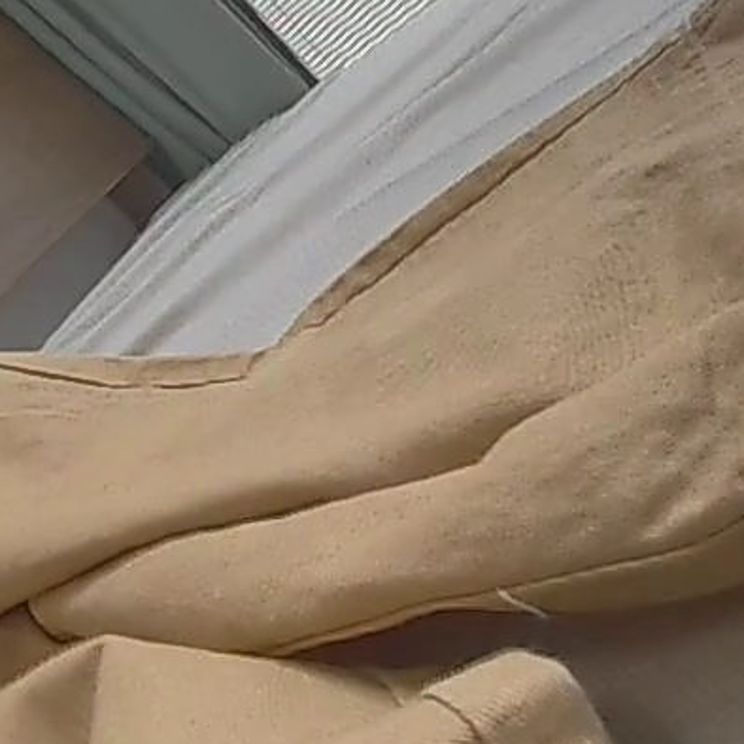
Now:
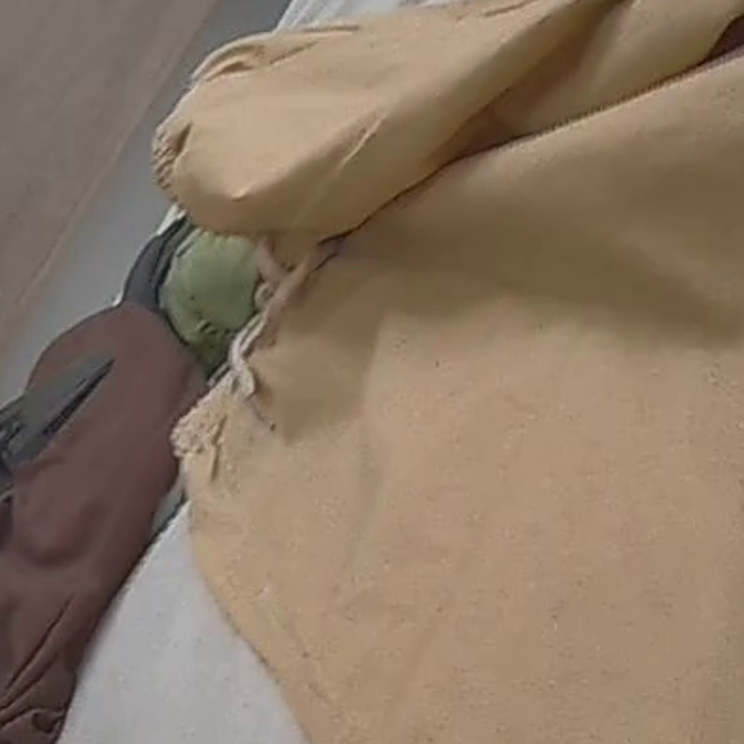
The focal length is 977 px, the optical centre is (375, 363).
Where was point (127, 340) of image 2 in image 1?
out of view
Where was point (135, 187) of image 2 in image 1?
out of view
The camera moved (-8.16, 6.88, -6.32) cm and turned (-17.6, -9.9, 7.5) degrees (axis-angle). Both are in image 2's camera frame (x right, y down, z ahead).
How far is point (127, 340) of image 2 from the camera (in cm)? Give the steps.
Same point in image 1: out of view, so can't triangulate
Depth ≈ 66.8 cm
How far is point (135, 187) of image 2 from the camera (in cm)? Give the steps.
Same point in image 1: out of view, so can't triangulate
Depth ≈ 117.9 cm
